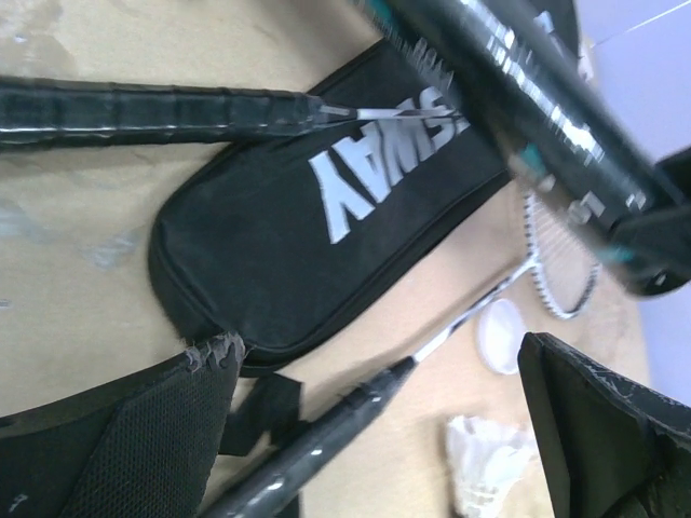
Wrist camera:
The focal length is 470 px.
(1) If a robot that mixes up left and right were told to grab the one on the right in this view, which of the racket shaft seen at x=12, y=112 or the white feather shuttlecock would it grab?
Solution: the racket shaft
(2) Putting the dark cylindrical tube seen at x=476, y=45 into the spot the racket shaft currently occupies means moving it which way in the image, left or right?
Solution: left
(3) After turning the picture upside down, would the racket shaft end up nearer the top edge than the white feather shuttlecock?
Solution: no
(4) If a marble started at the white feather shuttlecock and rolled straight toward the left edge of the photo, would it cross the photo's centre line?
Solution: yes
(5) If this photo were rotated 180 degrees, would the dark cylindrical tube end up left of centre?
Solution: yes
